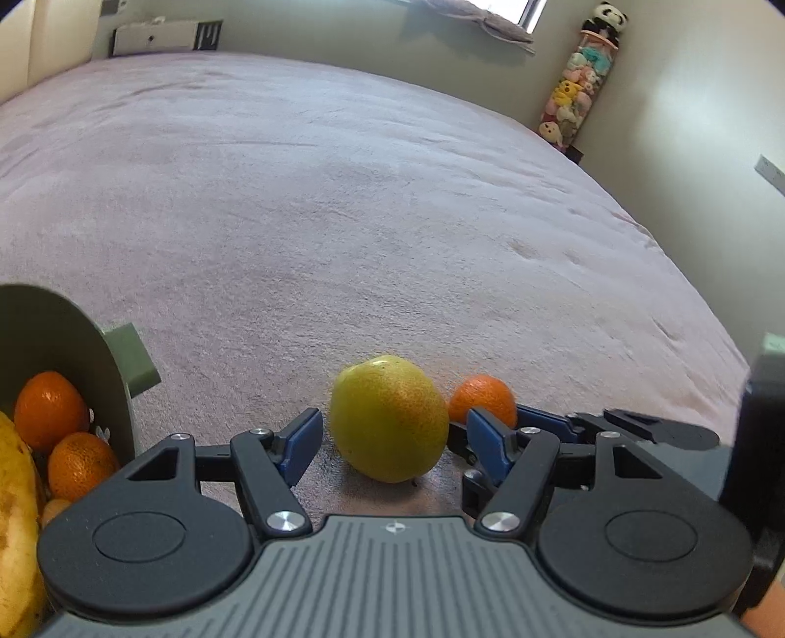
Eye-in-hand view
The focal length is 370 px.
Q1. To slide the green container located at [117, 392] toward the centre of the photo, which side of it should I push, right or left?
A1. left

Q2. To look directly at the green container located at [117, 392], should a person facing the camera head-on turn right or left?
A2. right

